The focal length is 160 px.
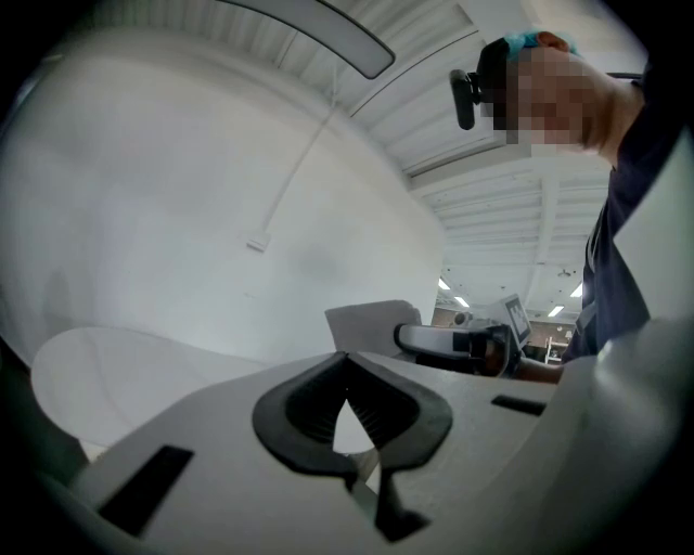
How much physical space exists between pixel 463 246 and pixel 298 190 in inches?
100.51

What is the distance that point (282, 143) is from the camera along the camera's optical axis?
756mm

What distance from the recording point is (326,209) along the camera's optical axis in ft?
3.119

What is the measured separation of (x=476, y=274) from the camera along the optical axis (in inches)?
115.47

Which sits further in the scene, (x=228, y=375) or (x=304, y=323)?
(x=304, y=323)

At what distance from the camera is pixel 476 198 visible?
1375mm

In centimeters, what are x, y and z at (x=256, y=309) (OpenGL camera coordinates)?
(-44.0, -16.4, -73.3)

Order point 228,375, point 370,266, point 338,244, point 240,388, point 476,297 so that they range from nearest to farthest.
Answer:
point 240,388 → point 228,375 → point 338,244 → point 370,266 → point 476,297

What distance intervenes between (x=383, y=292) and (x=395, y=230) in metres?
0.540

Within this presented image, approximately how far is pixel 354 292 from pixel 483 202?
1696 millimetres

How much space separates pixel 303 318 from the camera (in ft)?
2.874

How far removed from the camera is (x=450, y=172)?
1.158 meters

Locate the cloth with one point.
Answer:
[367, 326]

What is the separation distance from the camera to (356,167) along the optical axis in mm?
1078

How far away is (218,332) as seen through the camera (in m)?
0.622

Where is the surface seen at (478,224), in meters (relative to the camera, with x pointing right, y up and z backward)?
(1.680, 0.650, -1.705)

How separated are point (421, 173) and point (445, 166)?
25.8cm

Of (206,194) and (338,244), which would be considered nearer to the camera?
(206,194)
